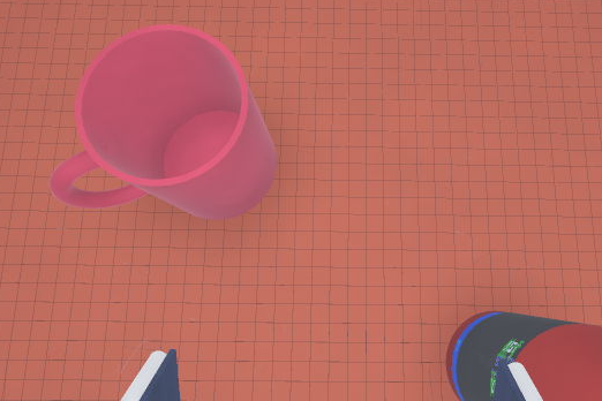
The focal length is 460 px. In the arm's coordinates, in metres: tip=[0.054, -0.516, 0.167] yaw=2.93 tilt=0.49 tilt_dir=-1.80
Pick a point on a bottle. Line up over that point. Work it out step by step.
Bottle: pixel (559, 360)
Where the gripper would land: (335, 321)
Offset right in the image ≈ 0.082 m
Offset up in the image ≈ -0.001 m
Image right, in the arm's axes = (cos(yaw), sin(yaw)) = (cos(2.93), sin(2.93)) = (-0.978, 0.210)
Image up, in the arm's axes = (-sin(yaw), cos(yaw)) = (-0.210, -0.978)
Move = offset right × image right + offset up × image up = 0.082 × (-0.978, 0.210) + (-0.001) × (-0.210, -0.978) = (-0.080, 0.018) m
New position = tip + move = (0.054, -0.516) + (-0.080, 0.018) = (-0.026, -0.498) m
Length of the move = √((-0.080)² + 0.018²) = 0.082 m
Lined up before moving (within 0.02 m)? 0.082 ≥ 0.02, so no
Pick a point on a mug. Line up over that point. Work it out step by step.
Mug: pixel (170, 127)
Where the gripper would land: (335, 321)
Offset right in the image ≈ -0.112 m
Offset up in the image ≈ 0.119 m
Image right, in the arm's axes = (cos(yaw), sin(yaw)) = (cos(2.93), sin(2.93)) = (-0.978, 0.210)
Image up, in the arm's axes = (-sin(yaw), cos(yaw)) = (-0.210, -0.978)
Move = offset right × image right + offset up × image up = -0.112 × (-0.978, 0.210) + 0.119 × (-0.210, -0.978) = (0.085, -0.140) m
New position = tip + move = (0.054, -0.516) + (0.085, -0.140) = (0.139, -0.656) m
Length of the move = √(0.085² + (-0.140)²) = 0.164 m
Lined up before moving (within 0.02 m)? 0.164 ≥ 0.02, so no
